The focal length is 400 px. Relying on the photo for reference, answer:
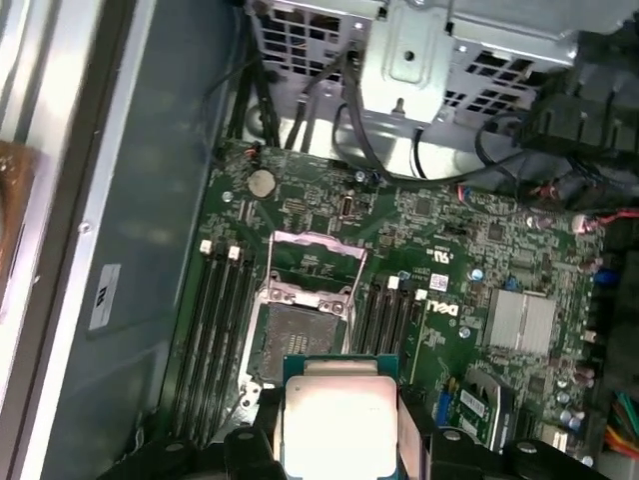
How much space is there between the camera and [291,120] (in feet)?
1.047

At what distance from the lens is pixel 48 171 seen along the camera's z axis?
0.317 meters

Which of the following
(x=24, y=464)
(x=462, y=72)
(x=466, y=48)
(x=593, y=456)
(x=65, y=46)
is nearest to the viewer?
(x=24, y=464)

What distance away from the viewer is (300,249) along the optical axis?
0.974 feet

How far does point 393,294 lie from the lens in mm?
289

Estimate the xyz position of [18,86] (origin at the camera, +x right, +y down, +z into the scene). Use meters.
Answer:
(-0.244, -0.129, 0.320)

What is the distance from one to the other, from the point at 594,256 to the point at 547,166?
79 mm

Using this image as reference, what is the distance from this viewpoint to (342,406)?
0.148 metres

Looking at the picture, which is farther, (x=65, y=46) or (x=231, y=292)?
(x=65, y=46)

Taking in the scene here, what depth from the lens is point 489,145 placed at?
0.319 m

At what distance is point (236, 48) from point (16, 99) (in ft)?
0.615

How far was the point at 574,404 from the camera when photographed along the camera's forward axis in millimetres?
294

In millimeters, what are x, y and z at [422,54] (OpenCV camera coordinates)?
(59, -107, 222)

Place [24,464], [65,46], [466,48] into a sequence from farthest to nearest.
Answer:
[65,46], [466,48], [24,464]

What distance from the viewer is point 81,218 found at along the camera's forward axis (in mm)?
146

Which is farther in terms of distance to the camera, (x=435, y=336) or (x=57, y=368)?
(x=435, y=336)

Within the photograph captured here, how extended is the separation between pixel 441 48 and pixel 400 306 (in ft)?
0.558

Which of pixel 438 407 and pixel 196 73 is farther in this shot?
pixel 438 407

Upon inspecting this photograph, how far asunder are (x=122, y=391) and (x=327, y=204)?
0.182 meters

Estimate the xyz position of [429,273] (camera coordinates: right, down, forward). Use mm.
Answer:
(84, 22, 298)

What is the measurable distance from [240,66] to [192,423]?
0.854 feet

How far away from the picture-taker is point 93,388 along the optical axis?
191mm

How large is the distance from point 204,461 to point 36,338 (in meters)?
0.086
